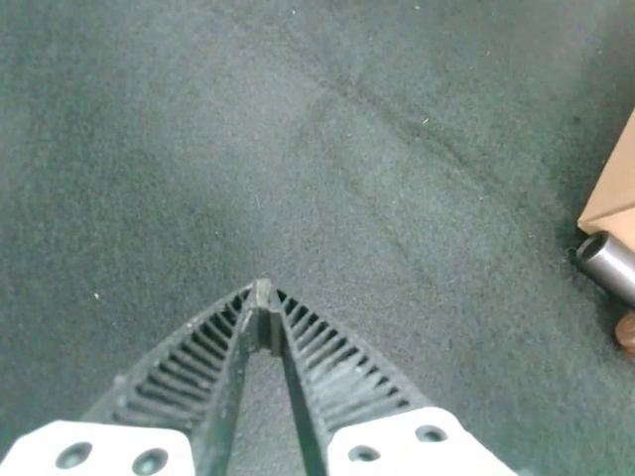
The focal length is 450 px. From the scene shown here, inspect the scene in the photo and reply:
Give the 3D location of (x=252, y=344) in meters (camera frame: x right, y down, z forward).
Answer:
(-0.017, 0.028, 0.115)

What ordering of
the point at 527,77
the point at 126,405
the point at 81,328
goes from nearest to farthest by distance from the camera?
1. the point at 126,405
2. the point at 81,328
3. the point at 527,77

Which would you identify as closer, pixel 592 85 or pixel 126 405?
pixel 126 405

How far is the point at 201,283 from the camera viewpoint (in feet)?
0.581

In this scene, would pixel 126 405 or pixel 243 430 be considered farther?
pixel 243 430

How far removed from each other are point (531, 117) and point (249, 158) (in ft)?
0.472

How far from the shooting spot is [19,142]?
0.179m

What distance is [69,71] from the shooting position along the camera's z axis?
0.194 meters

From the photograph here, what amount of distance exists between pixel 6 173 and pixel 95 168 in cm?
3.2

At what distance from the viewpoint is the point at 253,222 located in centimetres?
18.9

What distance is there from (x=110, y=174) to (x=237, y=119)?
0.194ft

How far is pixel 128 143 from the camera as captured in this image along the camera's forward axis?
0.192 m

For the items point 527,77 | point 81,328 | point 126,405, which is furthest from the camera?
point 527,77

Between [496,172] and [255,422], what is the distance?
15.6 centimetres

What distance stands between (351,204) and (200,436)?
0.429 feet

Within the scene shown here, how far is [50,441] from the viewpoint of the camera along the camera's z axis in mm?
74

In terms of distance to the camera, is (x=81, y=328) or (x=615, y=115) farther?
(x=615, y=115)

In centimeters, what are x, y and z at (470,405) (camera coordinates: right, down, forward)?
(6.2, 6.8, 18.2)

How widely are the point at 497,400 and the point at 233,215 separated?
0.133m

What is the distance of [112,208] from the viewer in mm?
181

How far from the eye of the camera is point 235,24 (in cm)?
22.0

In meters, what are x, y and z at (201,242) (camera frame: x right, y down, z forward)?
(-0.047, 0.003, 0.183)

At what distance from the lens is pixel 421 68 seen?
0.737ft
